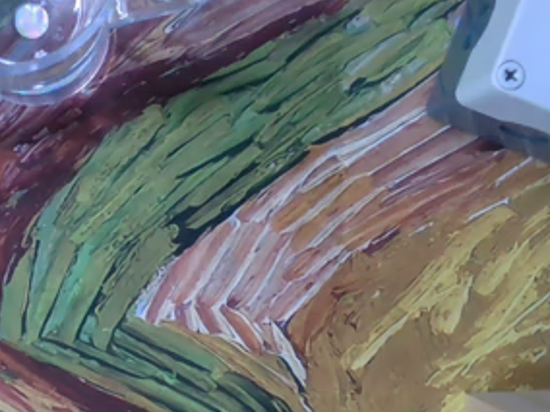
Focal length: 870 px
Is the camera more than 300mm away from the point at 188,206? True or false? true
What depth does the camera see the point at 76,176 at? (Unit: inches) 16.4in
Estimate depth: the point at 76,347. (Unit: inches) 16.2in
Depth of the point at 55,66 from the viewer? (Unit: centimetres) 33.5cm
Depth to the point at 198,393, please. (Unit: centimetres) 42.1cm
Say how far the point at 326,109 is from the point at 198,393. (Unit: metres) 0.152m
